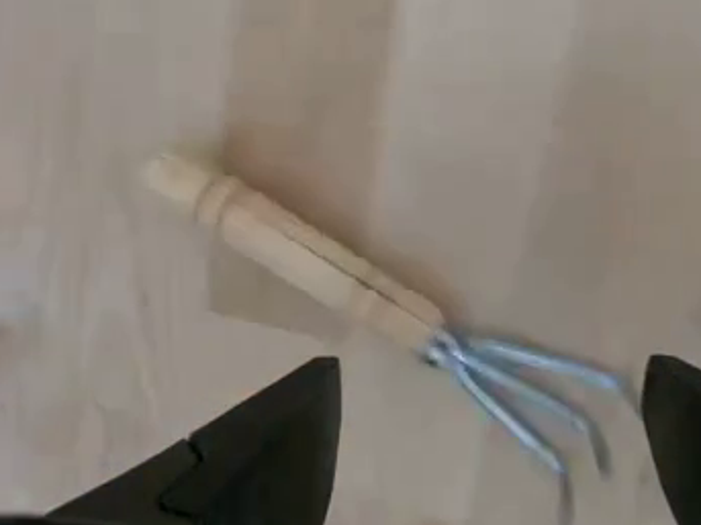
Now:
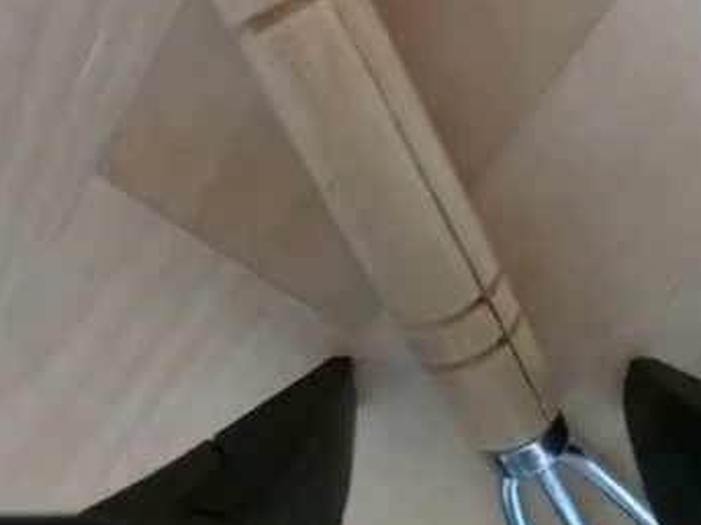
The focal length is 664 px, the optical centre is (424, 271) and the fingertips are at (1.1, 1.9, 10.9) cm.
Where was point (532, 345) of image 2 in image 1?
[415, 305]
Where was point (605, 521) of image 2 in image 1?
[533, 376]
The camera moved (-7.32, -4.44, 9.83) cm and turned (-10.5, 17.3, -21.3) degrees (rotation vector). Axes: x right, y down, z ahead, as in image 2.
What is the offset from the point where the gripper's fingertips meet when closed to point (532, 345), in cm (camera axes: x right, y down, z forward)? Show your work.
In image 1: (415, 305)
Lens distortion: small
With the camera's turn undone = (415, 305) rotated by (10.5, -17.3, 21.3) degrees = (221, 138)
Parallax in x = 221 − 532 = -311 px
Pixels from centre = 221 − 424 = -203 px
Depth = (focal length × move right − pixels from centre × move ahead) / parallax = (664 × (-7.32) − (-203) × 9.83) / (-311) = (-4860.48 − (-1995.49)) / (-311) = -2864.99 / (-311) = 9.2 cm
Right of the camera = (x − centre x) × depth / focal length = (532 − 424) × 9.2 / 664 = 1.5 cm
Down from the camera = (y − centre y) × depth / focal length = (345 − 271) × 9.2 / 664 = 1.0 cm
From the fingertips = (right, down, depth) − fingertips = (1.5, 1.0, 9.2) − (1.1, 1.9, 10.9) = (0.4, -0.9, -1.7) cm
Is that point where the fingertips would close? maybe
